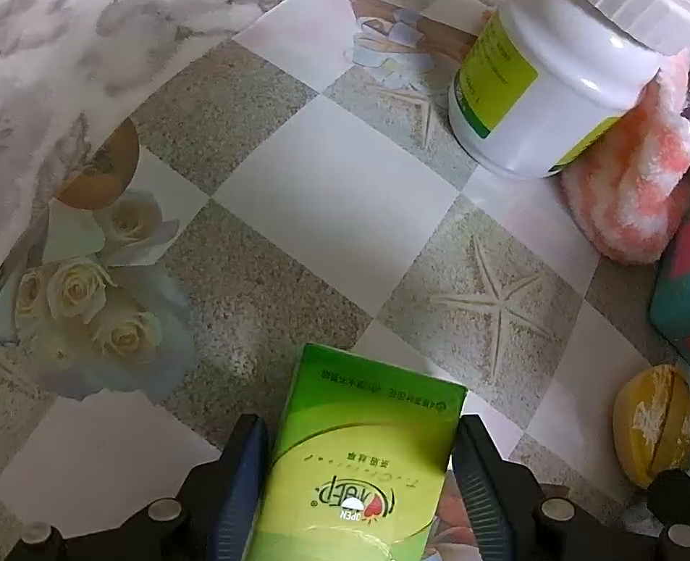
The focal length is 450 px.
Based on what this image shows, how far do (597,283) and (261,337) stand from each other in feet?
0.448

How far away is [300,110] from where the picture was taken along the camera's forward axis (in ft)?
0.523

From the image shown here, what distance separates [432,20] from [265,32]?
0.083m

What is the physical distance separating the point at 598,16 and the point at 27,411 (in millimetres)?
206

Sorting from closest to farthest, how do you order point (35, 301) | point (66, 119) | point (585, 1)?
point (585, 1)
point (35, 301)
point (66, 119)

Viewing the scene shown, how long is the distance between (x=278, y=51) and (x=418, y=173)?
7.8cm

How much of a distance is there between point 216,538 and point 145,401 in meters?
0.064

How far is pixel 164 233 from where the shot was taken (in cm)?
13.6

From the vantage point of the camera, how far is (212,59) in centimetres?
16.0

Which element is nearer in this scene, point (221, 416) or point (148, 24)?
point (221, 416)

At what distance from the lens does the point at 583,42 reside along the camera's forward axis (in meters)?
0.101

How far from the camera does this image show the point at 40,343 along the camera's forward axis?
0.118 metres

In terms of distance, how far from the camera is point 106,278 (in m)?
0.129

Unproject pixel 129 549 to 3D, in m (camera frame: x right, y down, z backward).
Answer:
(-0.038, 0.046, -0.061)

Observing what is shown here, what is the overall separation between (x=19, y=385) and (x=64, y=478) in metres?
0.033

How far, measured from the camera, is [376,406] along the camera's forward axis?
0.108 meters

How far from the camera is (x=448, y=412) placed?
0.363 ft

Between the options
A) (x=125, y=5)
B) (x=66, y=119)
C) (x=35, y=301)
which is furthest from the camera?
(x=125, y=5)

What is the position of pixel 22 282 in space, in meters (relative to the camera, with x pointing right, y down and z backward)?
(-0.109, -0.001, -0.122)

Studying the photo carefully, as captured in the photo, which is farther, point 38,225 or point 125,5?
point 125,5

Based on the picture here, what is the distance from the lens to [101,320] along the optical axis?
4.90 inches

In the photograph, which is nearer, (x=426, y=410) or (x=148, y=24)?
(x=426, y=410)

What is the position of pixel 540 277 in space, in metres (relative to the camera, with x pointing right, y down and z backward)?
(0.075, -0.002, -0.159)
